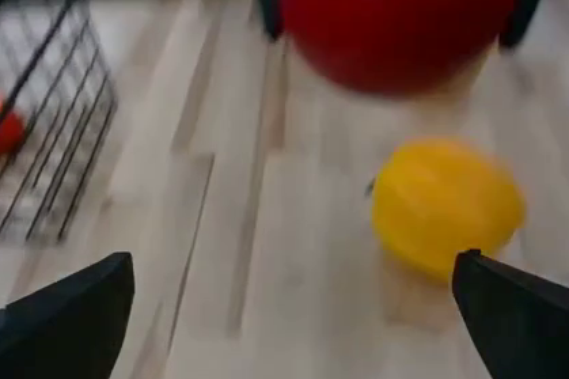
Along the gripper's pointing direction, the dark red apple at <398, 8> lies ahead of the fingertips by 1.5 centimeters.
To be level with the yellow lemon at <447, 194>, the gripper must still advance 12.8 centimeters.
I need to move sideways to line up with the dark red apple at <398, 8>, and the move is 2.3 centimeters right.
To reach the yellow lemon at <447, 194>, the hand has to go right.
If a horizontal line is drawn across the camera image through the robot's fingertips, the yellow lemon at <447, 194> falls above it.
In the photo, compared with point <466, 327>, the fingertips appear higher.
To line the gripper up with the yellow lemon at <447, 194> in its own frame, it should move 9.3 centimeters right and 2.6 centimeters down.
